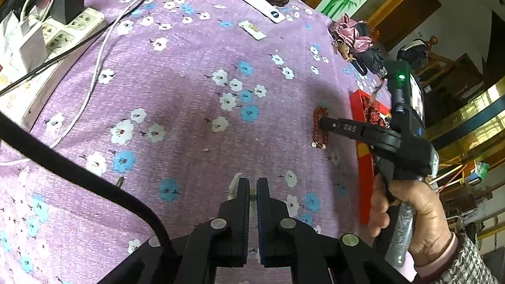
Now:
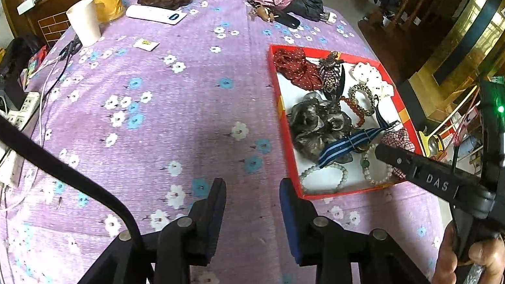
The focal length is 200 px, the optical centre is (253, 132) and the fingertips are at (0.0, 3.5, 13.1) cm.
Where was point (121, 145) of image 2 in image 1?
[234, 135]
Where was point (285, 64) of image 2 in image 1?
[371, 112]
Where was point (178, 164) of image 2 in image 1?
[293, 175]
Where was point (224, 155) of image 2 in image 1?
[326, 176]
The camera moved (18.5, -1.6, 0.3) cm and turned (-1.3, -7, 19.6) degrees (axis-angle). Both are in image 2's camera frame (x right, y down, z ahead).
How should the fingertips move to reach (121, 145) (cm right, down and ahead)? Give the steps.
In image 1: (234, 135)
Lens distortion: too large to triangulate
Depth ≈ 22.6 cm
Right of the camera ≈ -17.8 cm
Down from the camera ≈ 1.7 cm
From the fingertips = (right, down, depth) - fingertips = (-17.8, 1.7, 22.6) - (0.0, 3.5, 13.1) = (-17.8, -1.8, 9.5) cm
Between the fingers? no
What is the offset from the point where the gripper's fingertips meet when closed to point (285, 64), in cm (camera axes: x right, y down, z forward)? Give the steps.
In image 1: (371, 112)
Lens distortion: too large to triangulate
Depth ≈ 30.0 cm
Right of the camera ≈ 5.0 cm
Down from the camera ≈ -10.8 cm
From the fingertips = (right, down, depth) - fingertips = (5.0, -10.8, 30.0) - (0.0, 3.5, 13.1) = (5.0, -14.3, 16.9) cm
Between the fingers? no
